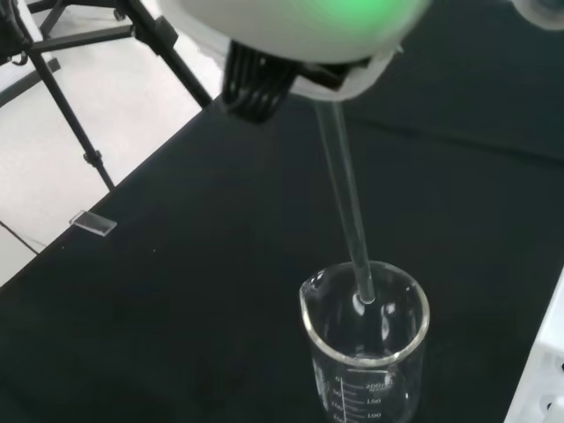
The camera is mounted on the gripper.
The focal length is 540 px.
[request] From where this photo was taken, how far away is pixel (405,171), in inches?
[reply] 20.4 in
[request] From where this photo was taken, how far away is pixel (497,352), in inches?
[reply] 14.6 in
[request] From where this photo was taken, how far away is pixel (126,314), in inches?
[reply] 17.2 in
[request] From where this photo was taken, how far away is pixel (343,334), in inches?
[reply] 13.2 in
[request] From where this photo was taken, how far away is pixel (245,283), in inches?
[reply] 17.5 in
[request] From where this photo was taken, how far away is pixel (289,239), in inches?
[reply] 18.7 in
